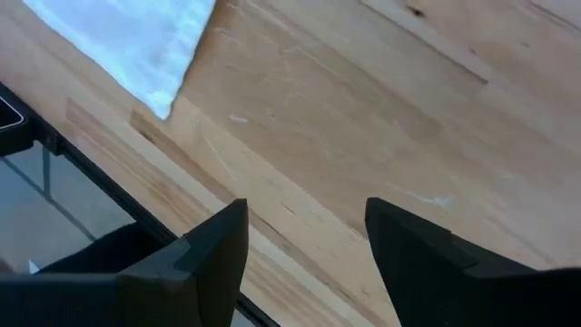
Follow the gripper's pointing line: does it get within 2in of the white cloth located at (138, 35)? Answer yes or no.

no

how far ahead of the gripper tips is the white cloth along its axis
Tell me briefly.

3in from the fingertips.

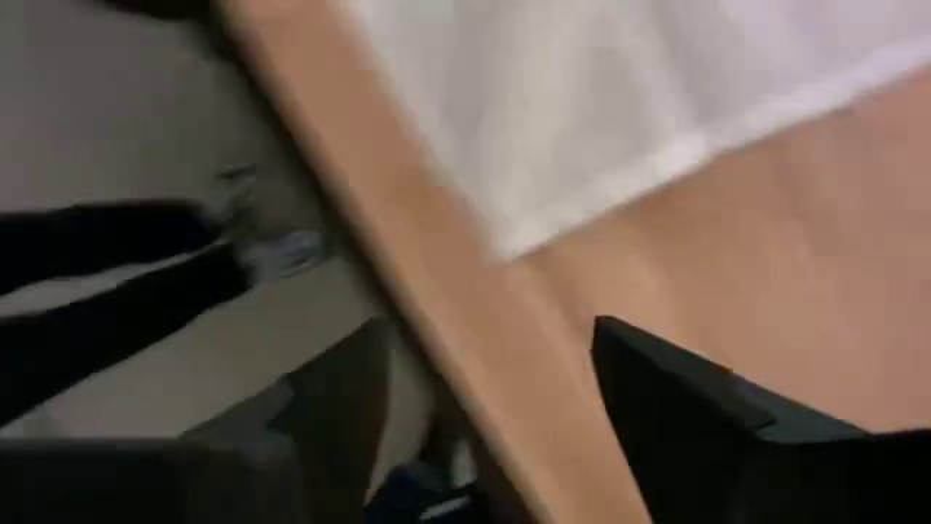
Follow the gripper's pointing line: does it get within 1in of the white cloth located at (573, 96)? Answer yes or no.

no

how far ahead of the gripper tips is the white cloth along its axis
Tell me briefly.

4in from the fingertips.

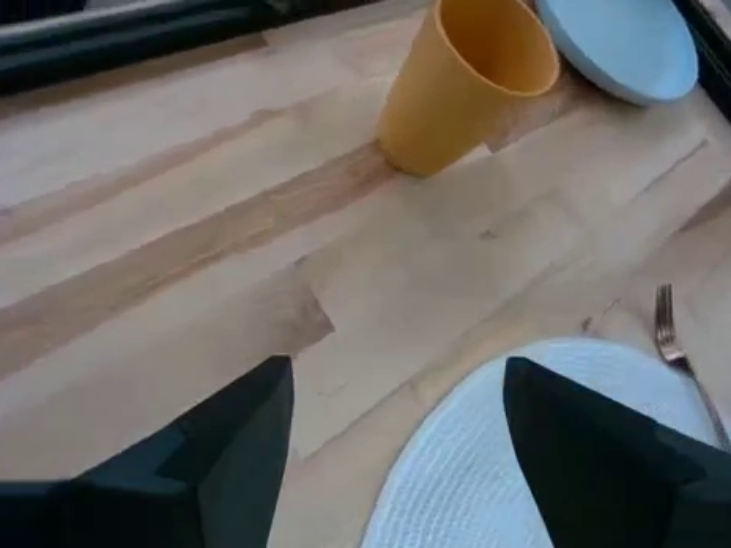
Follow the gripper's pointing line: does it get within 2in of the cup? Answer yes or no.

no

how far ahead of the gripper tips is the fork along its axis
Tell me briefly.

10in from the fingertips.

